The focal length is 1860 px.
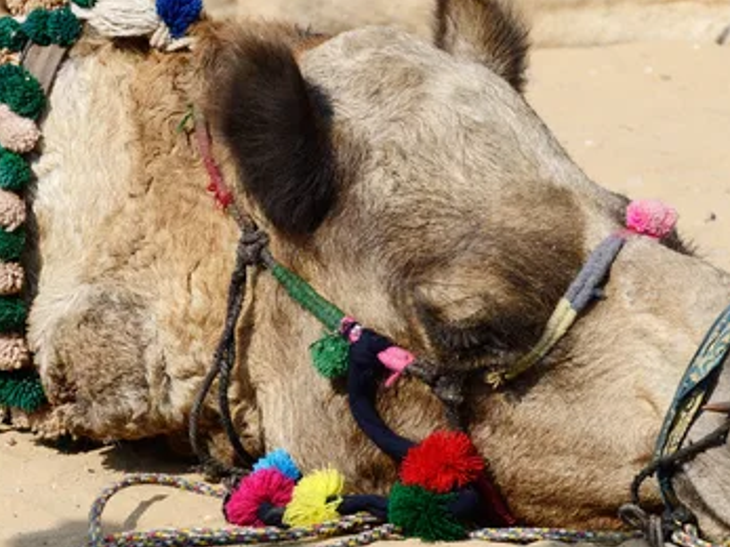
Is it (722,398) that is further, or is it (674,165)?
(674,165)

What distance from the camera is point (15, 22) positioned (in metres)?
4.46

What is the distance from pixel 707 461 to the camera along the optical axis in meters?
3.72

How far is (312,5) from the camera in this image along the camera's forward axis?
797cm

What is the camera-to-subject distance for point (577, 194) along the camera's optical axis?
13.2 feet

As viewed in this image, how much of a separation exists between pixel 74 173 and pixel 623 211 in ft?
4.18

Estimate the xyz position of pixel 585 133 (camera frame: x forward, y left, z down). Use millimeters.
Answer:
(7179, -852, -539)

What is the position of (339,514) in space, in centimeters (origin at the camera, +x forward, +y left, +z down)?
(412, 6, 53)

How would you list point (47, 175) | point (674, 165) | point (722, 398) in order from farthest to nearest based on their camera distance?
point (674, 165) > point (47, 175) > point (722, 398)

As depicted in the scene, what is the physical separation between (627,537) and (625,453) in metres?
0.23

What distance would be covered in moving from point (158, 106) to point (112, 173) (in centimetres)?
19

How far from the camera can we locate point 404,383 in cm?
404

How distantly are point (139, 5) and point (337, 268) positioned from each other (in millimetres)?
873

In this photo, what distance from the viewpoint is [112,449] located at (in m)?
4.72

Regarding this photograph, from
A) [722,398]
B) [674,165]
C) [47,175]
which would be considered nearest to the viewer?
[722,398]

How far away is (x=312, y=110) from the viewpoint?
13.3ft

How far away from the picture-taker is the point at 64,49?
14.6ft

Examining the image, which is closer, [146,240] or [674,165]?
[146,240]

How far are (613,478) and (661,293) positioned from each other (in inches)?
15.9

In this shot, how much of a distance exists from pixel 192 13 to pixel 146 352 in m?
0.82

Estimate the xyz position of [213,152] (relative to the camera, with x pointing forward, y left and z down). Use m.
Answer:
(4.22, 0.34, -0.27)

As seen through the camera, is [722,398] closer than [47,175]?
Yes

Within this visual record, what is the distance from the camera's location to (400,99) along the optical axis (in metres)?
4.11
